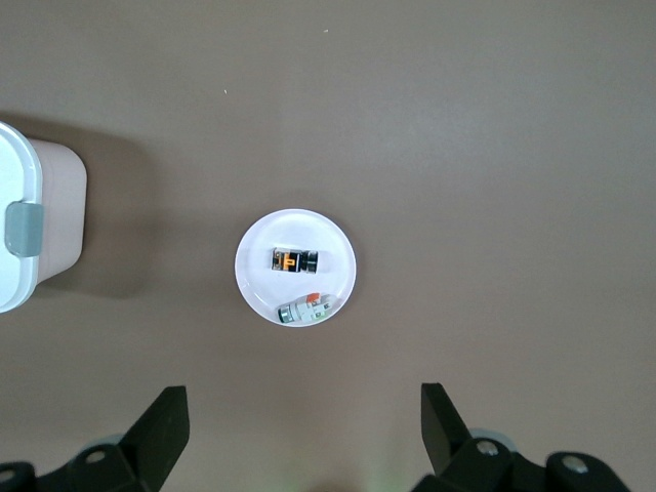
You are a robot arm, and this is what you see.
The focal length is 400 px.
farthest of the small white-pink plate and the white lidded box: The small white-pink plate.
the small white-pink plate width across: 7.3 inches.
the orange switch camera depth: 23.3 inches.
